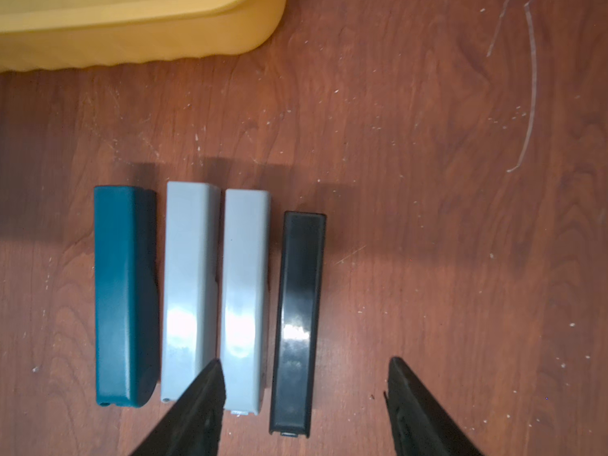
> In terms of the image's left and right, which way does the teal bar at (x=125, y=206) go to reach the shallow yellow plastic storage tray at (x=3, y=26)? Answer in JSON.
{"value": "left"}
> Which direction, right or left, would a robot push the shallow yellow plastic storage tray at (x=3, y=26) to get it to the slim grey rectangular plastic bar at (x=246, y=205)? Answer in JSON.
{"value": "right"}
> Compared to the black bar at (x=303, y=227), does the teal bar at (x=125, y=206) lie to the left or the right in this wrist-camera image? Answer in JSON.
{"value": "left"}
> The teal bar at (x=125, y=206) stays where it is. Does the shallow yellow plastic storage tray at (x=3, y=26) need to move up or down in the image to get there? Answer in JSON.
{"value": "down"}
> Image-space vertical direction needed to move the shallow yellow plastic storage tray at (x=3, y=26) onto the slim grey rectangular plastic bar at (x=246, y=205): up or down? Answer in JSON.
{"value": "down"}
